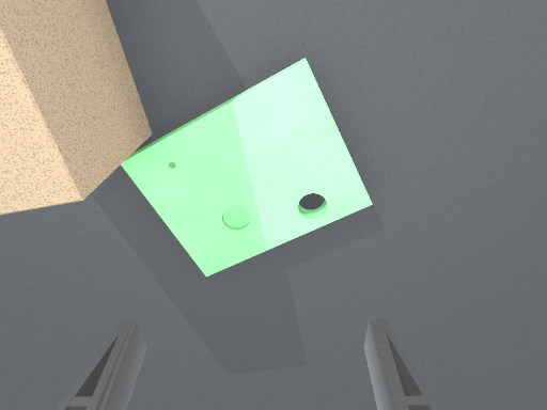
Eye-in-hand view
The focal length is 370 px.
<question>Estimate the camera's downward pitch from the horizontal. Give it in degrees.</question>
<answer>63</answer>
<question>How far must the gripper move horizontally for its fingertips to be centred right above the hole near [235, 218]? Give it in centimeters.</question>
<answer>3.9</answer>
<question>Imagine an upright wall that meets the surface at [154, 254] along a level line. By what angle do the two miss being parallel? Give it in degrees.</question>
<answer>90</answer>
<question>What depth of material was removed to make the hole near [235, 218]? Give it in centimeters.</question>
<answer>0.3</answer>
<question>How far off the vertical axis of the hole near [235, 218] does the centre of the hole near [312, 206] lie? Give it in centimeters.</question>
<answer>5.6</answer>
